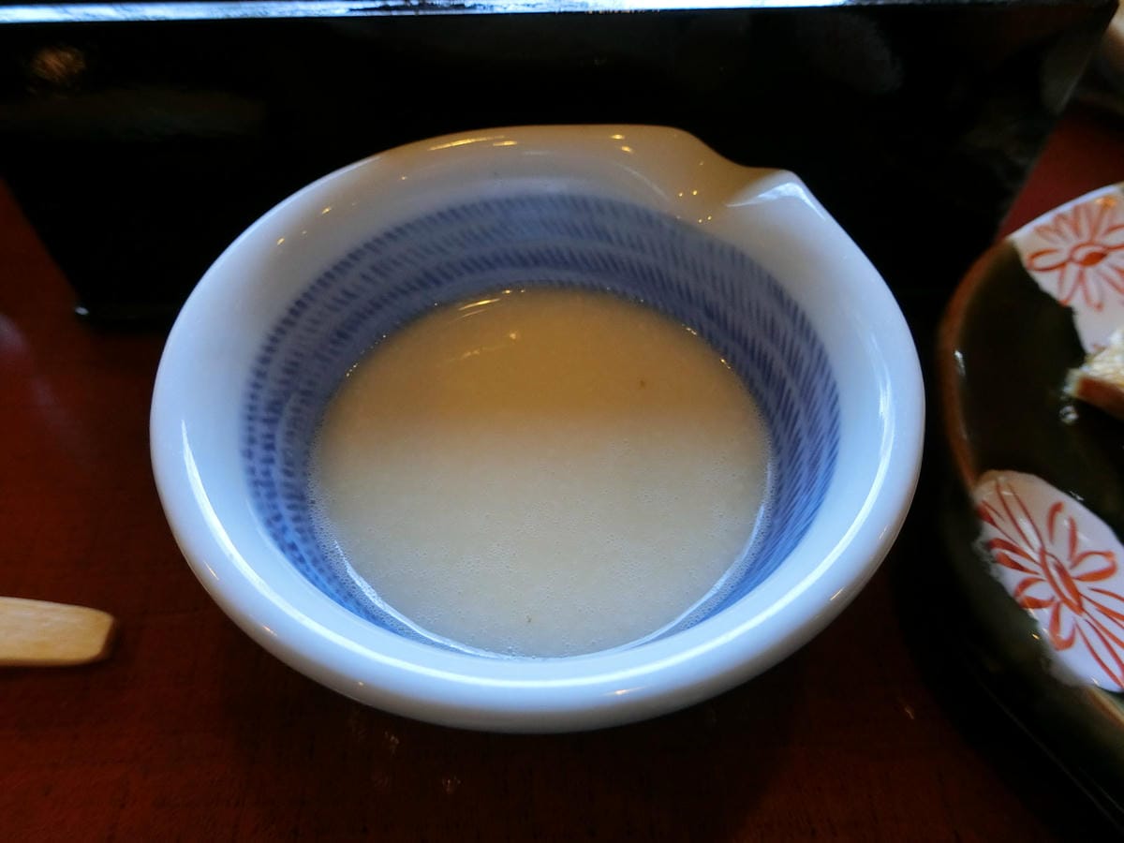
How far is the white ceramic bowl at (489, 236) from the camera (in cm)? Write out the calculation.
Endpoints: (148, 425), (925, 425)
True size ≈ 15.6 cm
Apparent size = 925 - 148 = 777 px
Focal length ≈ 810 px
Depth = focal length × true size / apparent size = 810 × 15.6 / 777 = 16.3 cm
